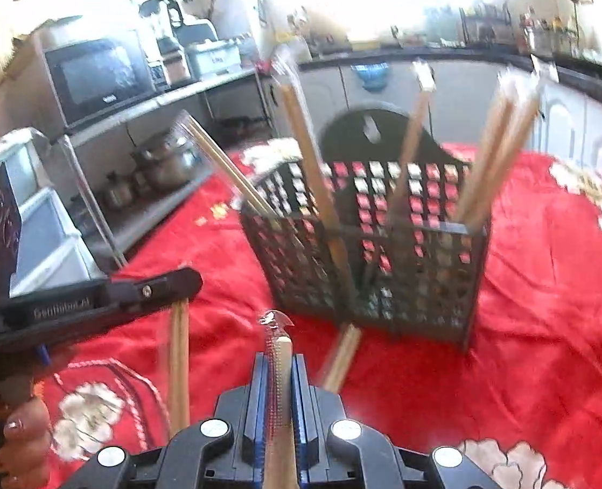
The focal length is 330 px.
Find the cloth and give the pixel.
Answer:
(578,360)

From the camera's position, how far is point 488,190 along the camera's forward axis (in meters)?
0.158

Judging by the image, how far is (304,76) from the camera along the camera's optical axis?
5.050ft

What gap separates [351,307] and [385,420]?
0.313ft

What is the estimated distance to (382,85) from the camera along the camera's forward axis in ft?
4.570

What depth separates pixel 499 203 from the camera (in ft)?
1.211

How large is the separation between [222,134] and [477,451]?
1565 mm

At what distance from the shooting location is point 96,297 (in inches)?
4.82

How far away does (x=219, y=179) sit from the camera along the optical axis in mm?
608

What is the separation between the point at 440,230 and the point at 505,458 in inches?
5.84

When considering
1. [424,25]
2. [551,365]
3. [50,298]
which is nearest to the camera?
[50,298]

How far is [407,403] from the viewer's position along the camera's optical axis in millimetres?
196

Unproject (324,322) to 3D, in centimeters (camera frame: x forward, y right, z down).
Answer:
(27.4, 2.1, 6.6)

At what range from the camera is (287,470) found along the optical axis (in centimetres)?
10.3

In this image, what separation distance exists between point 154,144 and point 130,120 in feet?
1.192

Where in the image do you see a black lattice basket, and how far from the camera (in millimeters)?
(390, 252), 208 millimeters

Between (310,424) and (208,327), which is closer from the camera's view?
(310,424)

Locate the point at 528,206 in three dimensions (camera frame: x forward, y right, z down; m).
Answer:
(0.351, 0.292, -0.057)

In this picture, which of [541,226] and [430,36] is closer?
[541,226]
